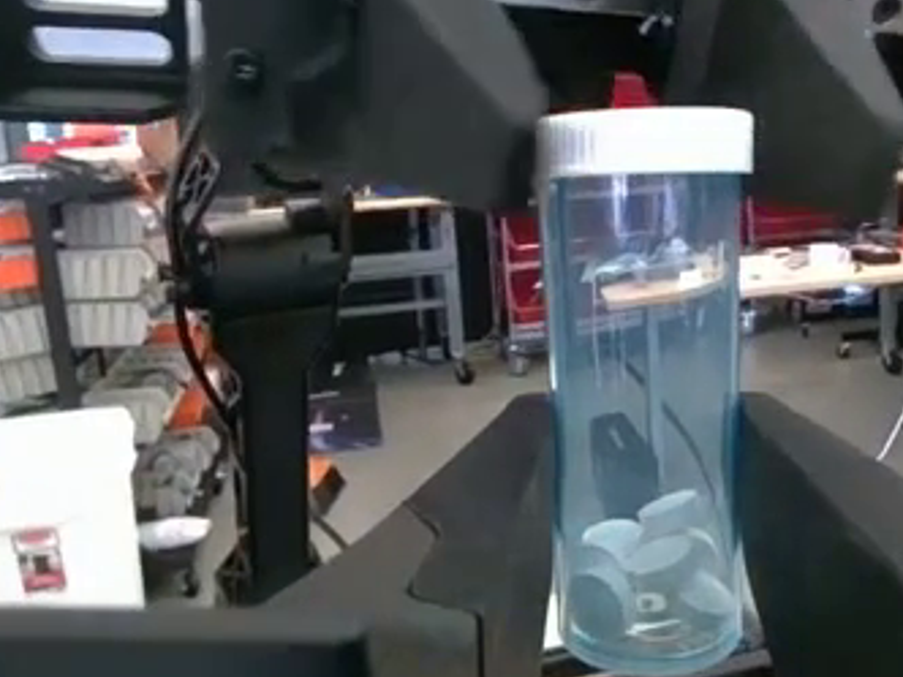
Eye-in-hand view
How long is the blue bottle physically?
approx. 6.2 centimetres

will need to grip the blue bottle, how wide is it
approx. 2.1 centimetres

